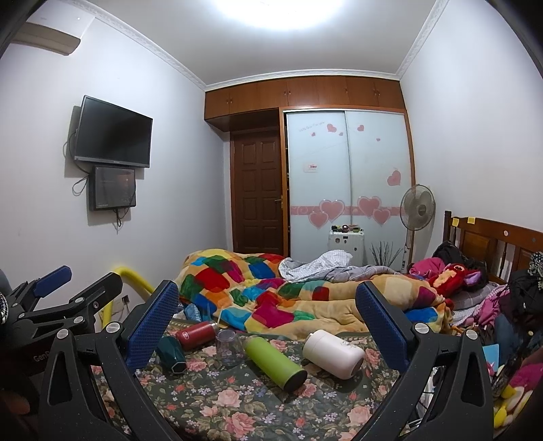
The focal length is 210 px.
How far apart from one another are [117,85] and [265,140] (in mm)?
2154

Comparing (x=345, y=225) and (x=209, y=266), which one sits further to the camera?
(x=345, y=225)

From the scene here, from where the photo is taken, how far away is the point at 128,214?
1341mm

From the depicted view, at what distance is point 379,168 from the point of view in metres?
1.99

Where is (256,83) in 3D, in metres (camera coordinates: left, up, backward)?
(0.107, 1.738, -2.164)

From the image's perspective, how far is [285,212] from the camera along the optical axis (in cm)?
229.9

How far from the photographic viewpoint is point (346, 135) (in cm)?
204.4

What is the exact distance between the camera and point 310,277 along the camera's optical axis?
1.04 metres

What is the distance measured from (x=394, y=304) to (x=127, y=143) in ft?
5.96

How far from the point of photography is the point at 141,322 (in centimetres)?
7.3

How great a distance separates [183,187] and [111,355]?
222.1 cm

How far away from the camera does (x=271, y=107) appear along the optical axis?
7.109 feet

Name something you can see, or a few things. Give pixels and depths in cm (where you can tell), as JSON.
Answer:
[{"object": "clear glass cup", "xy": [228, 347]}, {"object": "red bottle", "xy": [196, 335], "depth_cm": 48.8}]

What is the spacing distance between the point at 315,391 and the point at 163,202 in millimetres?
1851

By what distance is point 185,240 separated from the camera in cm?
210.8

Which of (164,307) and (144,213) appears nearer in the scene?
(164,307)

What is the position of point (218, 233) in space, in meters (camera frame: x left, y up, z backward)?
(0.644, -0.128, -2.894)
